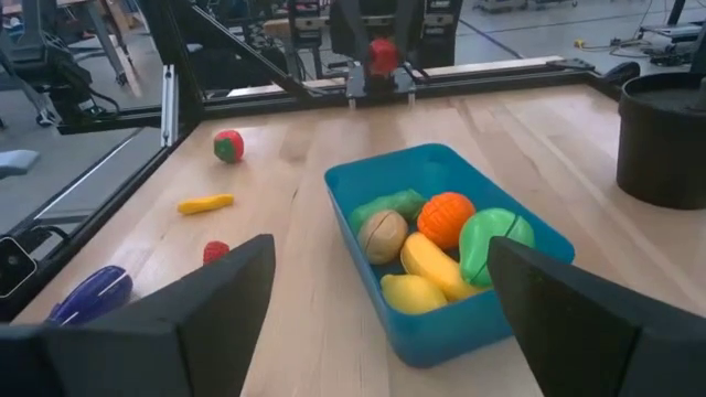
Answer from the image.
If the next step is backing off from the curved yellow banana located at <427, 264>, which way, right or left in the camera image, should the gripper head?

left

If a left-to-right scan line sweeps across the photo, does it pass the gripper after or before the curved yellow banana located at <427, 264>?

before

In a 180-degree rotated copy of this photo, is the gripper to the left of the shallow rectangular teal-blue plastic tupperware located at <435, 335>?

no

